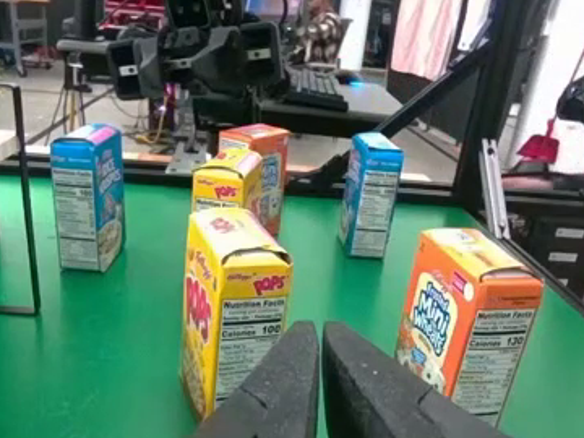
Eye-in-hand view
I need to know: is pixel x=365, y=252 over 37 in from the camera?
No

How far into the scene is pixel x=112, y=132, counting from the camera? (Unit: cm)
48.9 cm

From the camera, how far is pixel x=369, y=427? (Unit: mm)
70 mm

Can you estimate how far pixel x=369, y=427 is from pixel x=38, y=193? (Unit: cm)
67.7 cm

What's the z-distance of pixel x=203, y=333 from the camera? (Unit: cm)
29.5 cm

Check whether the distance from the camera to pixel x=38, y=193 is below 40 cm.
No

